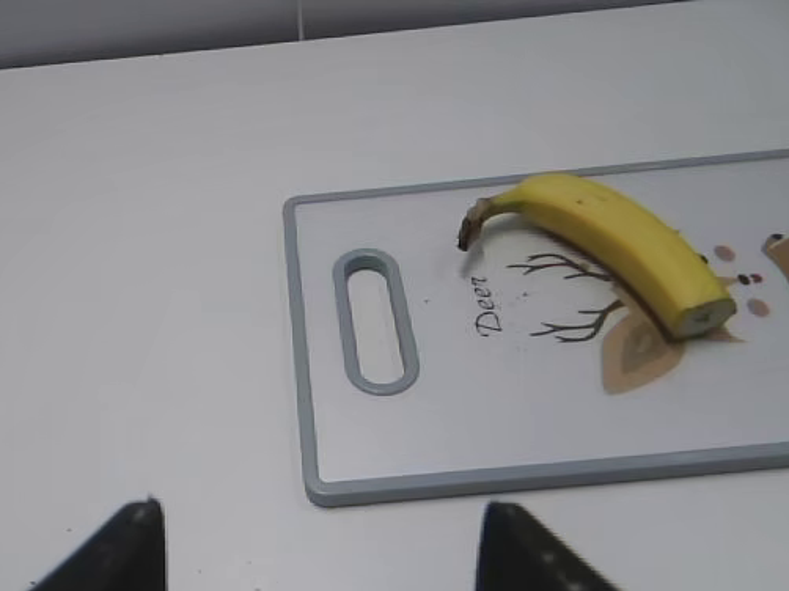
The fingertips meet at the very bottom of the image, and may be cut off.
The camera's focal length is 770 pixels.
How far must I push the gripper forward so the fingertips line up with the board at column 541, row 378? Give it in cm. 27.7 cm or so.
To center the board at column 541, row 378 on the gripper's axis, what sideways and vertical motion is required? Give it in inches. It's 4.7 in right and 3.2 in down.
